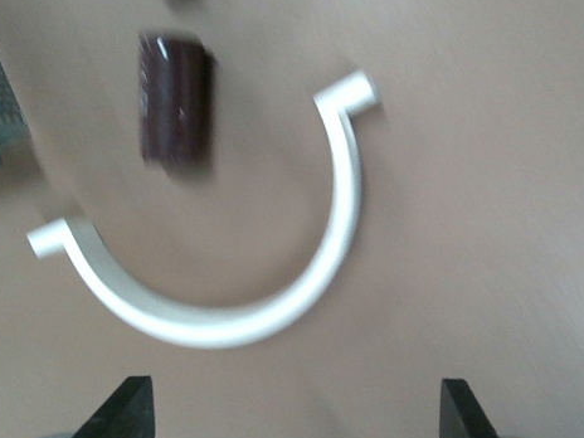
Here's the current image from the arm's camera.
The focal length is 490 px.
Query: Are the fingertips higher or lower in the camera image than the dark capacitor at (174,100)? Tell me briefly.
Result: In the camera image, the fingertips appear lower than the dark capacitor at (174,100).
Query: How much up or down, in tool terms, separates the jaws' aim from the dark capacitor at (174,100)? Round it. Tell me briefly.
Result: Just 0.11 metres up.
